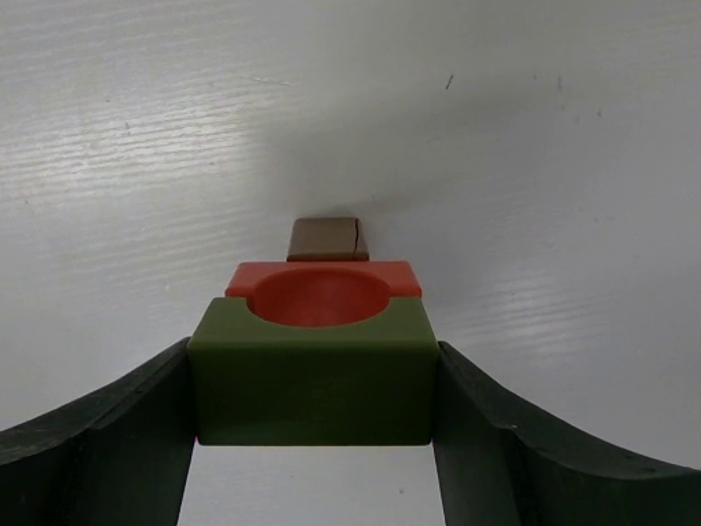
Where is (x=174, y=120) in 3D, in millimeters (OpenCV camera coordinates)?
(-75, -61, 230)

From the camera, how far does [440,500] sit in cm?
29.5

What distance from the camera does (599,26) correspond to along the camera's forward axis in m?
0.228

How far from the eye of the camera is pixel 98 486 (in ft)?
0.266

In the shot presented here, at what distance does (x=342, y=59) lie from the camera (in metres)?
0.226

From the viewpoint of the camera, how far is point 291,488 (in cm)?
28.8

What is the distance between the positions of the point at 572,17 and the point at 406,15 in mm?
68

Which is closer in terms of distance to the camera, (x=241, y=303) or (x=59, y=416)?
(x=59, y=416)

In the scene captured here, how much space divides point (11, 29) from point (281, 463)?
0.234 m

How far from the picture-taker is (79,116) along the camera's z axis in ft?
0.745

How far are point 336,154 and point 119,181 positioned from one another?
0.096 m

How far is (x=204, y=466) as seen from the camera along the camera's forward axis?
0.923ft

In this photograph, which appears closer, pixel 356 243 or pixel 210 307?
pixel 210 307

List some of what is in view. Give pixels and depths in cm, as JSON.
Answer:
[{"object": "brown-orange block", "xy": [325, 240], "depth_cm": 20.7}, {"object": "red block", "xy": [321, 292], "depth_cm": 16.9}, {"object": "olive green block", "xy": [314, 395], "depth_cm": 12.9}]

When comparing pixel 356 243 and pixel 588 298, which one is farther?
pixel 588 298

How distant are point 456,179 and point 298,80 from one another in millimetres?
81

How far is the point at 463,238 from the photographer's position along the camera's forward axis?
9.89 inches

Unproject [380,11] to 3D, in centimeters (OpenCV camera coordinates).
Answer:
(1.2, -10.1, 22.2)
